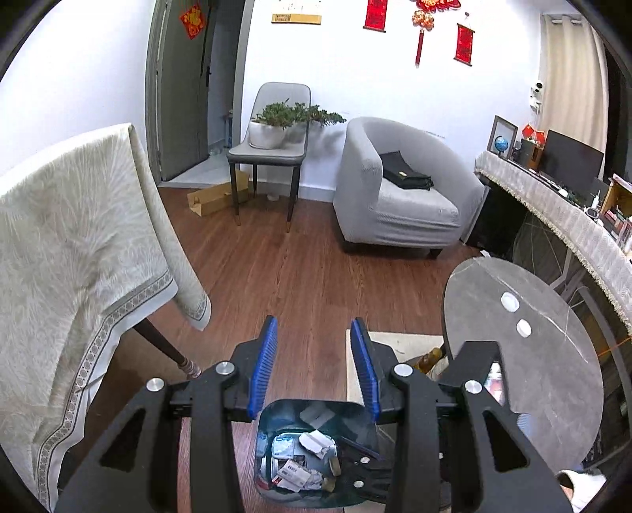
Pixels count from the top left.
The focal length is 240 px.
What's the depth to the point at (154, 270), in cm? Estimated at 31.6 centimetres.
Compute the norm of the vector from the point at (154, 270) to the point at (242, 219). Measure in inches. My estimate is 45.7 inches.
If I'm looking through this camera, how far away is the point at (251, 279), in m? That's 1.038 metres.
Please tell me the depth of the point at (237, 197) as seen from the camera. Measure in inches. Its depth is about 50.4 inches.
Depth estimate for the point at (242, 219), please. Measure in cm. About 142.7 centimetres.
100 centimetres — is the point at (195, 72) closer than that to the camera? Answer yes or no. no
